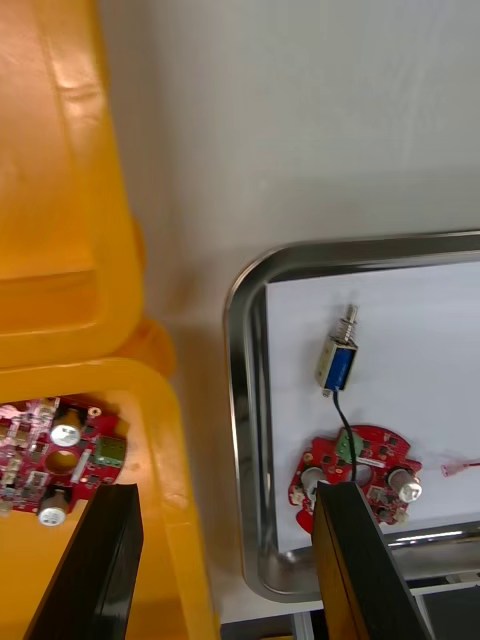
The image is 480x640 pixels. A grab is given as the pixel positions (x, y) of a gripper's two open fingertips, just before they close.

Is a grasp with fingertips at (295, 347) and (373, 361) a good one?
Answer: Yes

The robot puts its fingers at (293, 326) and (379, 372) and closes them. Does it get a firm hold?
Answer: Yes

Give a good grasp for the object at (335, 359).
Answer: [[308, 339], [367, 355]]

